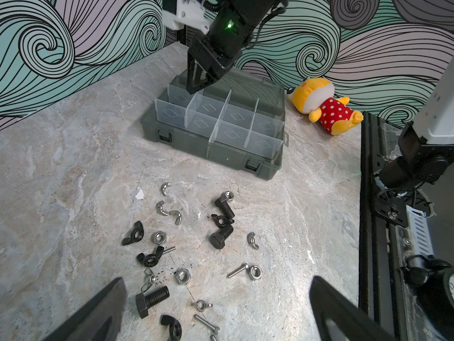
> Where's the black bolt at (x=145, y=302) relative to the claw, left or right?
Left
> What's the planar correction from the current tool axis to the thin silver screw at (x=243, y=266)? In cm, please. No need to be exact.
Right: 4 centimetres, down: 17 centimetres
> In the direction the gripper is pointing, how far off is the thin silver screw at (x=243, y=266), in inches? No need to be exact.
6 inches
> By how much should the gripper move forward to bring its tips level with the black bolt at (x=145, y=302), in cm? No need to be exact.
9 centimetres
